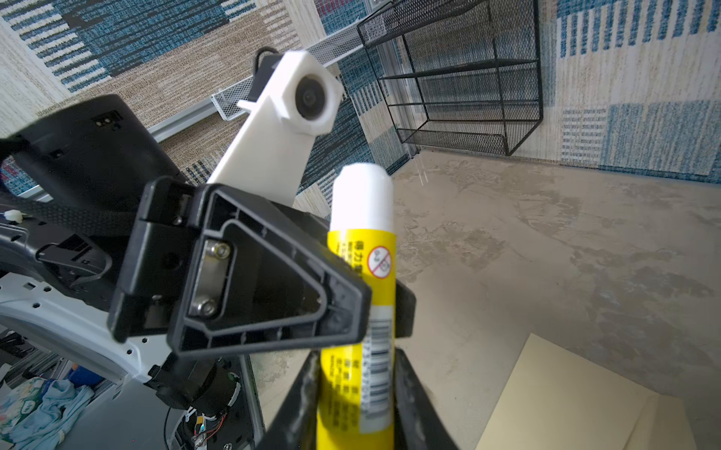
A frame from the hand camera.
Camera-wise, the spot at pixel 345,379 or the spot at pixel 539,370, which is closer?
spot at pixel 345,379
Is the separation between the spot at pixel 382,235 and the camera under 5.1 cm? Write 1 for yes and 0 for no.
0
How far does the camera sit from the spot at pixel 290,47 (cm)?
62.9
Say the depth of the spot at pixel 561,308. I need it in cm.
33.6
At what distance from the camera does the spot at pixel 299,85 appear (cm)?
13.2
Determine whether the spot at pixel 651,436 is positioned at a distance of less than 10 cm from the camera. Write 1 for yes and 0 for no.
0
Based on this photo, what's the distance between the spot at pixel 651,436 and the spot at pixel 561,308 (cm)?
13.0
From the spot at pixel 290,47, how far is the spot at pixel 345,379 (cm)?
73.2
